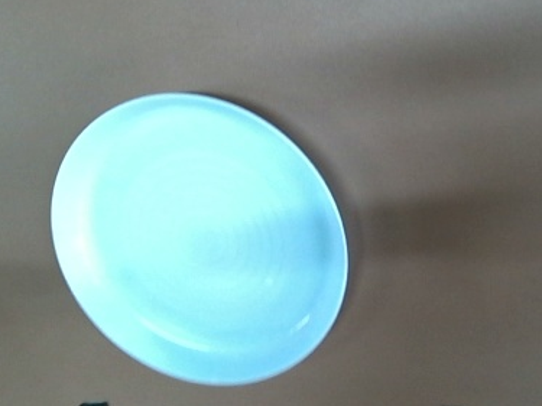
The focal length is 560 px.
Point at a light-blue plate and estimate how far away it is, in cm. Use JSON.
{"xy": [200, 236], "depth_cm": 34.5}
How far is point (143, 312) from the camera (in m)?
0.374
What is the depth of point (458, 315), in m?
0.330
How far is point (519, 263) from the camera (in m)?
0.311
